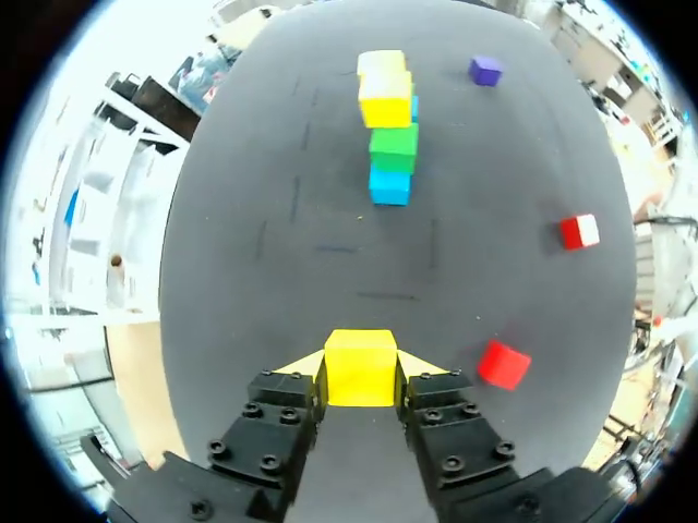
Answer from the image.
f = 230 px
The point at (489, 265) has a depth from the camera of 7.0 inches.
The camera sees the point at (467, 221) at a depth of 7.2 inches.
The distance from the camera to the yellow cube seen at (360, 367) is 4.0 inches.
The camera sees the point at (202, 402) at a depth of 8.3 inches.
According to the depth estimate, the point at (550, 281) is 6.5 inches from the camera.
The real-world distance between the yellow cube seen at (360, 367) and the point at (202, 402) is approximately 10.7 inches.
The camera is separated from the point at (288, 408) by 2.6 inches.
